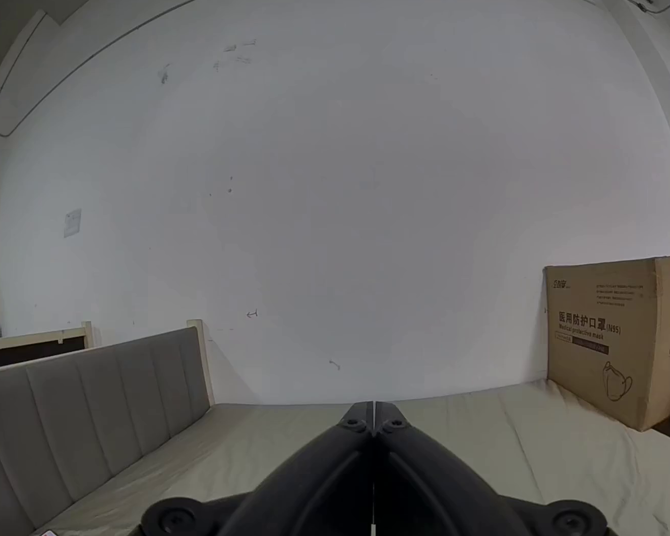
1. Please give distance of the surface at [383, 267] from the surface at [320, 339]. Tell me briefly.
Somewhere around 38.4 centimetres.
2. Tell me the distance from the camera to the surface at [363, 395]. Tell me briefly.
110.3 centimetres or so.
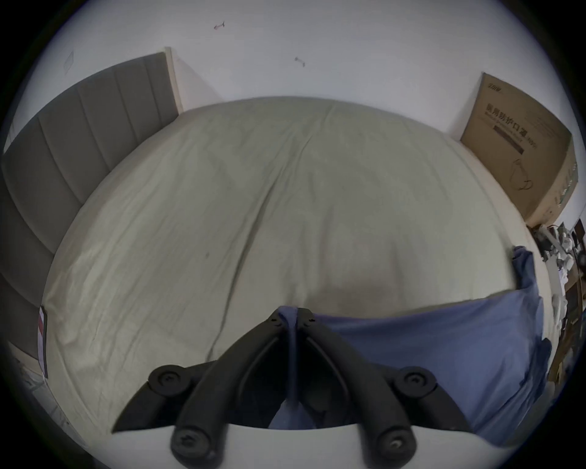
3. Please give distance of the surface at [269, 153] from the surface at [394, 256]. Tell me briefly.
Somewhere around 23.6 centimetres.
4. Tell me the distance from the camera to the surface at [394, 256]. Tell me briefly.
15.7 centimetres or so.
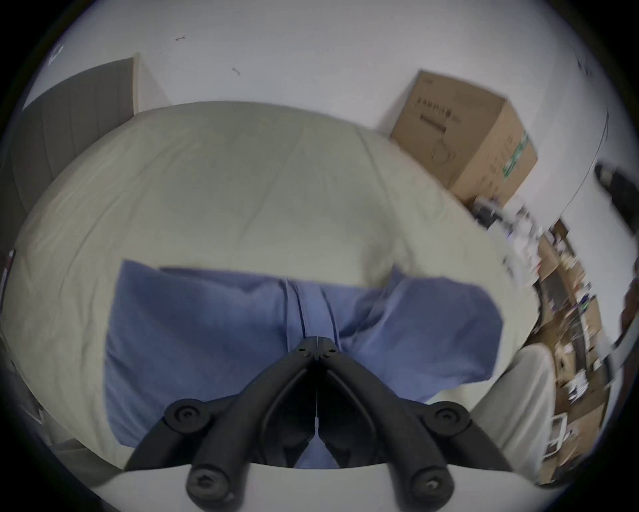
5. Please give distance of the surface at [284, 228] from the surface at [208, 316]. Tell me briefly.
Somewhere around 13.4 centimetres.
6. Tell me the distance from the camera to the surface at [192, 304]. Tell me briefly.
13.7 centimetres or so.
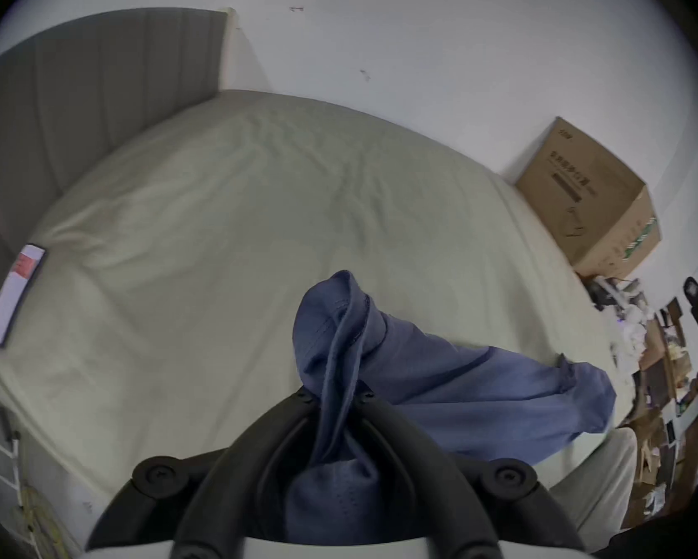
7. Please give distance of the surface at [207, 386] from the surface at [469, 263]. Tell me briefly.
Somewhere around 41.5 centimetres.
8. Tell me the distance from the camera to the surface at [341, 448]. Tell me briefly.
8.2 centimetres or so.
